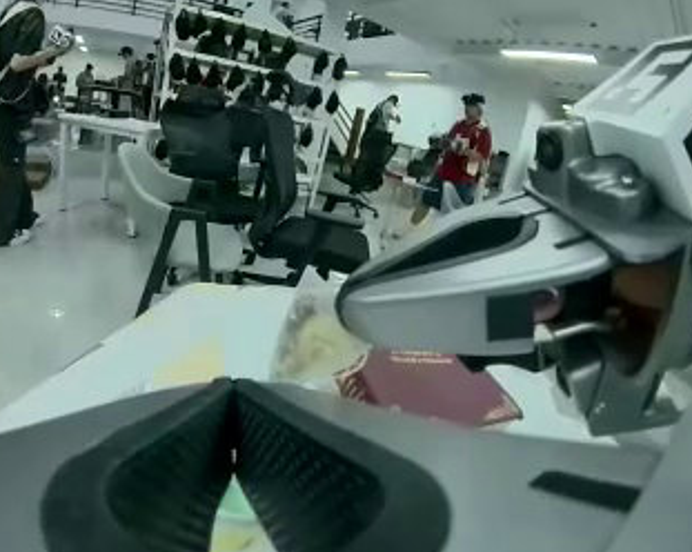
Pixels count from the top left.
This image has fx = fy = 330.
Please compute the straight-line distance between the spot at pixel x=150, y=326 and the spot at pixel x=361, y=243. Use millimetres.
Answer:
About 1415 millimetres, straight-line.
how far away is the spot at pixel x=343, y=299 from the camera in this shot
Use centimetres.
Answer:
It's about 16.1 centimetres away.
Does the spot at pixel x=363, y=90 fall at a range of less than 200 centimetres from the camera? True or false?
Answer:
False.
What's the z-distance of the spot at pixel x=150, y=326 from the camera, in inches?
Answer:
It's roughly 13.6 inches from the lens.
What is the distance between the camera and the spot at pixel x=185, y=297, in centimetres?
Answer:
The camera is 41.2 centimetres from the spot at pixel x=185, y=297.
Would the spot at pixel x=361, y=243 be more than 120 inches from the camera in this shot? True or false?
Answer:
False.
